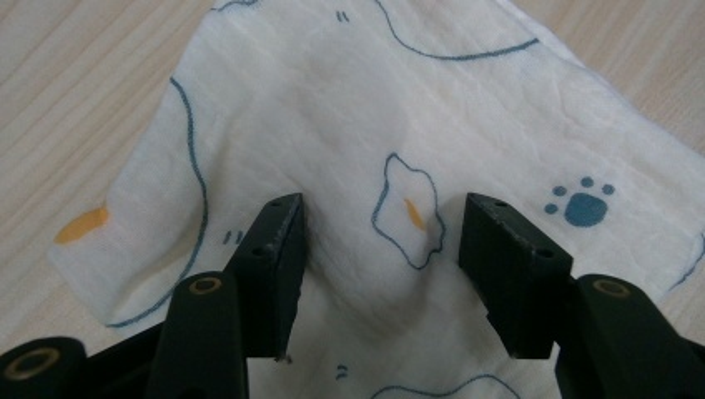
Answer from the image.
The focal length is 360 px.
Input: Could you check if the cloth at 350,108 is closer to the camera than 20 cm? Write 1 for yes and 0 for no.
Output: 1
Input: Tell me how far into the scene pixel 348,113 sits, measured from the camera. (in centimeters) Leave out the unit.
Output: 9.3
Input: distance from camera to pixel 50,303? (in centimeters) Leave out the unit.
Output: 11.4
